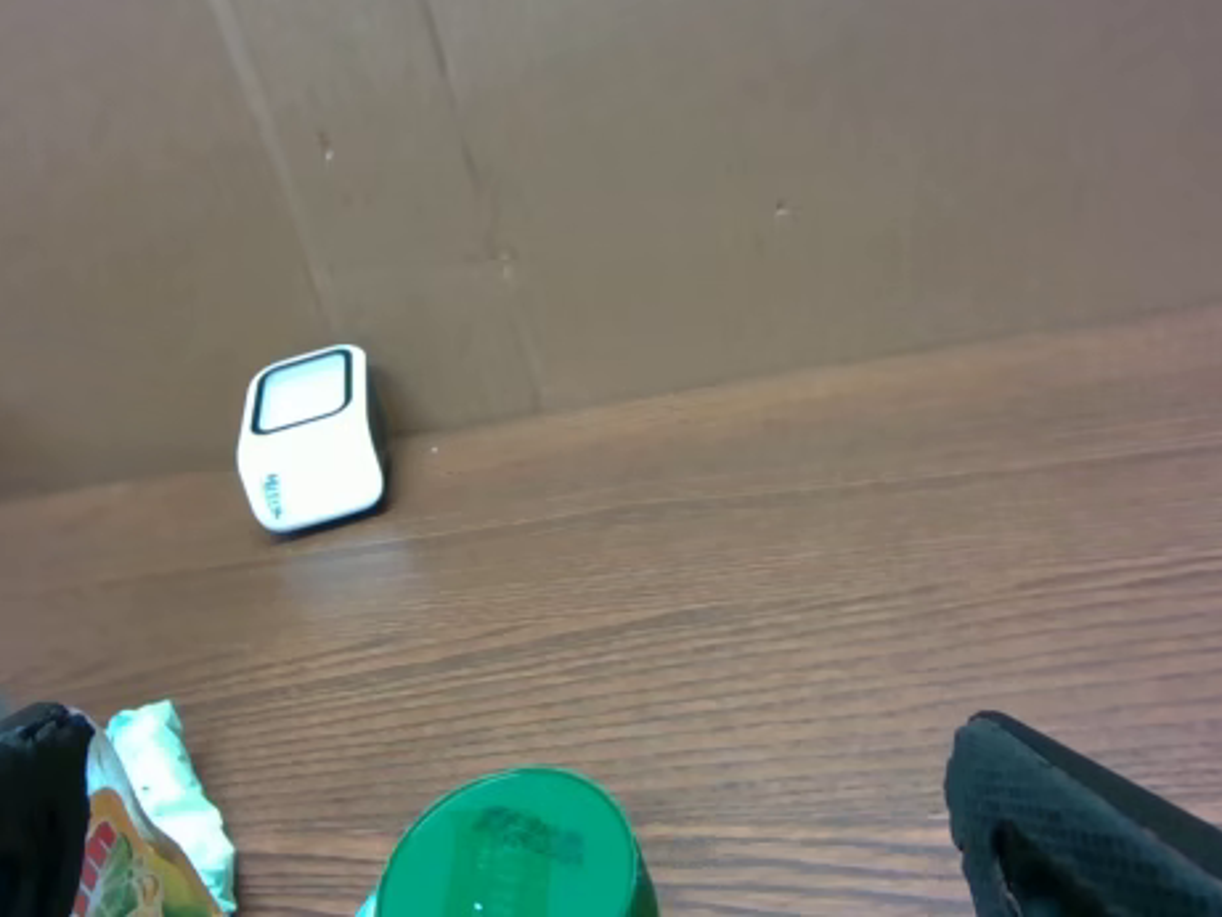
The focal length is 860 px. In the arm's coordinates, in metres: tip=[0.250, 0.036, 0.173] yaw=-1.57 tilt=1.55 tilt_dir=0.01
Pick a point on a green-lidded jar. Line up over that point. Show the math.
Green-lidded jar: at (520, 849)
Going straight down, the gripper lands: below the picture
Error right in the picture ~ -0.032 m
Error up in the picture ~ 0.074 m
Picture right, in the arm's axes = (cos(yaw), sin(yaw)) = (cos(-1.57), sin(-1.57)) = (0.001, -1.000)
Picture up, in the arm's axes = (-sin(yaw), cos(yaw)) = (1.000, 0.001)
Move = error right * picture right + error up * picture up = -0.032 * (0.001, -1.000) + 0.074 * (1.000, 0.001) = (0.074, 0.032) m
Target = tip + move = (0.250, 0.036) + (0.074, 0.032) = (0.324, 0.068) m
Length of the move = sqrt(0.074**2 + 0.032**2) = 0.081 m
Lined up to begin with (within 0.02 m)? 0.081 >= 0.02, so no
